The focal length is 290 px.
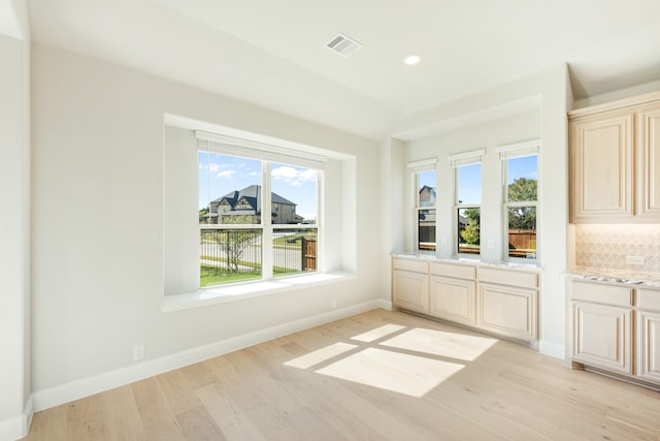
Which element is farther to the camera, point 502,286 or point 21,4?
point 502,286

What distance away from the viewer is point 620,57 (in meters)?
2.78

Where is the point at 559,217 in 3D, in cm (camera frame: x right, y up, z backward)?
(237, 3, -302)

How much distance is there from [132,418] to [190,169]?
2.36 m

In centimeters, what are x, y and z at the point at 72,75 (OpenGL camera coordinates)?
(-208, 117, -236)

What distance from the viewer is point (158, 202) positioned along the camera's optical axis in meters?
2.75

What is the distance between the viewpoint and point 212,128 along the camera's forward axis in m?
3.23

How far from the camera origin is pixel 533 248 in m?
3.73

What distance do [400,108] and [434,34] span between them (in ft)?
5.57

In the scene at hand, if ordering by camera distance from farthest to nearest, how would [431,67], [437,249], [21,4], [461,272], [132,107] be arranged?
[437,249] → [461,272] → [431,67] → [132,107] → [21,4]

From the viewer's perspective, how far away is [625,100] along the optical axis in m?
2.75

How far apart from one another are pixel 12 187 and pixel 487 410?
144 inches

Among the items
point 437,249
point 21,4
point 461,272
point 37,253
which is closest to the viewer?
point 21,4

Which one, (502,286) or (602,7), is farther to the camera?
(502,286)

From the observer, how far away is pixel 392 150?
480cm

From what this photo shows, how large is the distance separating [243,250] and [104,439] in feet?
7.30

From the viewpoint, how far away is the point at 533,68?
123 inches

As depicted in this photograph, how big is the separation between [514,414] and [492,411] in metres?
0.14

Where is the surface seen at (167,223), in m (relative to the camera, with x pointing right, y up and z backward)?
(-1.77, -0.03, -3.19)

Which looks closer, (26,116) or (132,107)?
(26,116)

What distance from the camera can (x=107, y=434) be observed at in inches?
77.5

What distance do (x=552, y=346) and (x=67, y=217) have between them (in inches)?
185

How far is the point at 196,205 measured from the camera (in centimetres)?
339
